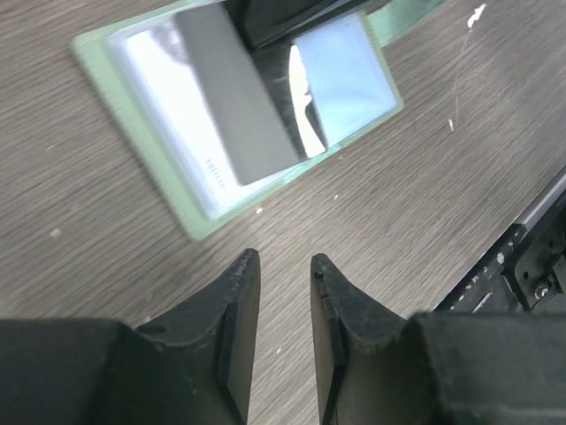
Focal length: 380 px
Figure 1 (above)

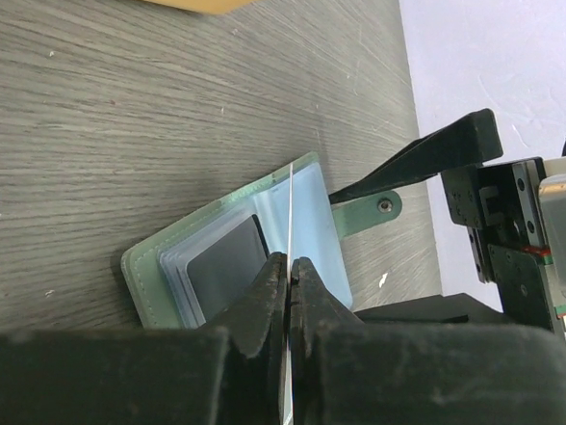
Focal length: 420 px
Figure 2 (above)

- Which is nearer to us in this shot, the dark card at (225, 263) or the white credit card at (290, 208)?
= dark card
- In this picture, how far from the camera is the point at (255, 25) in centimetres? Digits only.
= 22.9
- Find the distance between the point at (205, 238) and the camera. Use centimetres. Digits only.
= 15.5
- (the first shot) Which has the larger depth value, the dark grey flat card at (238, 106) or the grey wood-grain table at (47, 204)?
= dark grey flat card
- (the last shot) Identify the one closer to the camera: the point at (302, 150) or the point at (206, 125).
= point at (206, 125)
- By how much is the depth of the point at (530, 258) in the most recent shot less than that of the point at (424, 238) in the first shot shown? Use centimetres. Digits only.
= 7.5
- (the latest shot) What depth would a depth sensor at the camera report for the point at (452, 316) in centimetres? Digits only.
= 22.6
